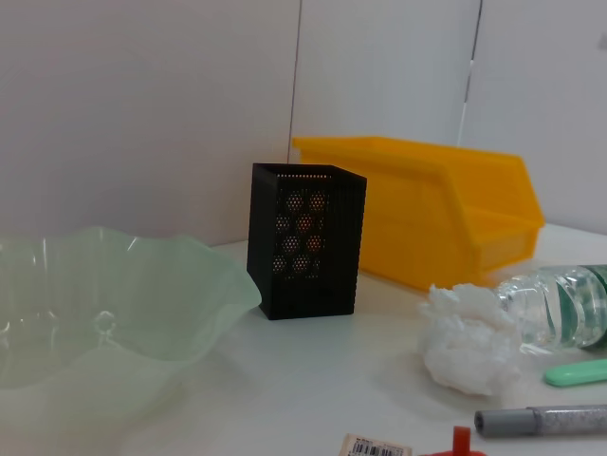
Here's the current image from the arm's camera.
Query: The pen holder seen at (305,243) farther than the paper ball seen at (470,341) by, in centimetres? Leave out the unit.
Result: 9.1
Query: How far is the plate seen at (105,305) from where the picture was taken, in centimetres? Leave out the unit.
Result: 40.8
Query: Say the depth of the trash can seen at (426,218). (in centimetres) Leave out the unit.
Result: 48.8
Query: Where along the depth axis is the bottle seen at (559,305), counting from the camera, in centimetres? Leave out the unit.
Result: 39.2
